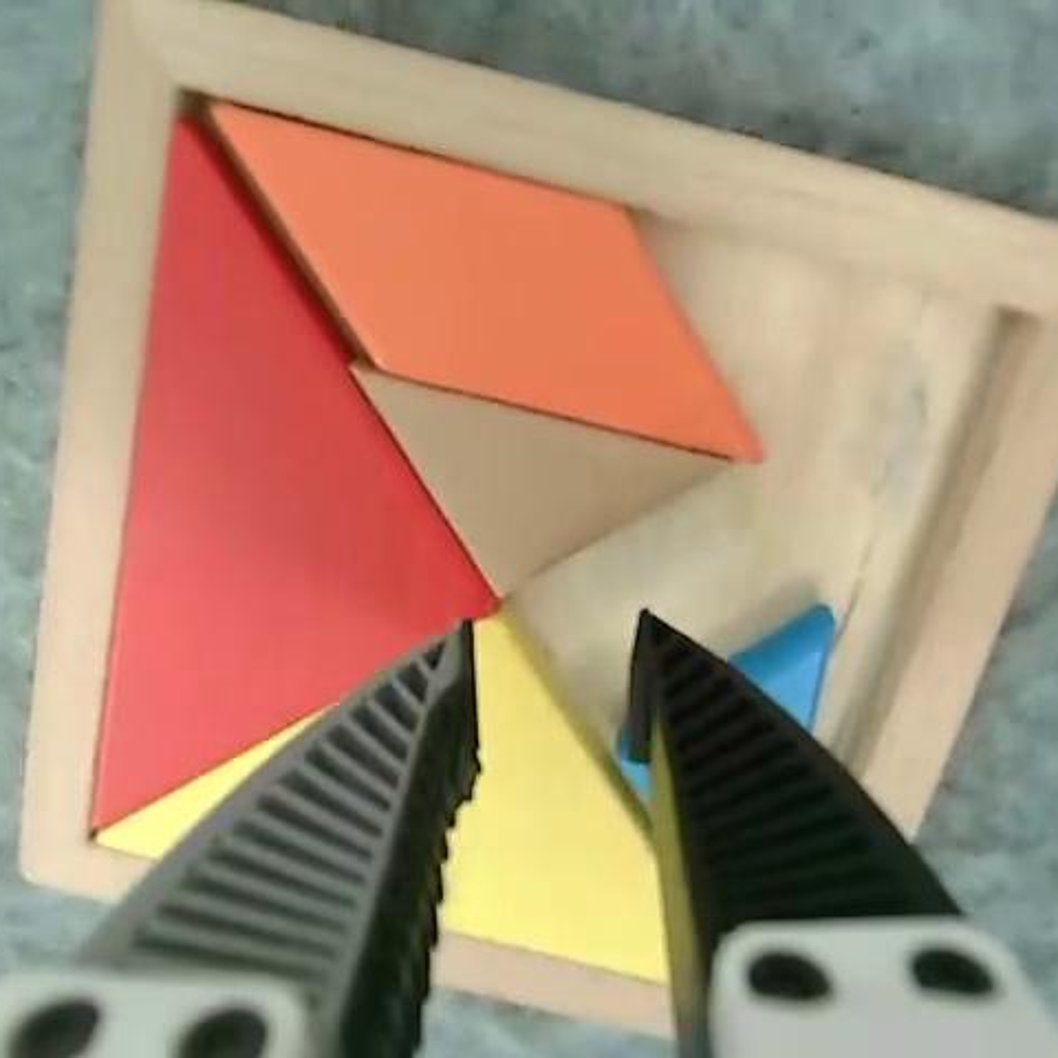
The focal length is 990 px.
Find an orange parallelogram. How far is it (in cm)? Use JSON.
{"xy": [479, 289], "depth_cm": 11.7}
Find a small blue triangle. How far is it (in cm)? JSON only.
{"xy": [790, 657], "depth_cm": 13.1}
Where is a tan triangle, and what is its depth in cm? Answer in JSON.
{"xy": [523, 472], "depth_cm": 12.3}
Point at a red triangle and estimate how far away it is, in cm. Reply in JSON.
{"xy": [258, 508], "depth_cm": 12.7}
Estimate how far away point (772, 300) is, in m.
0.123
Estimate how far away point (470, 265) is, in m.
0.116
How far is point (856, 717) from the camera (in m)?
0.138
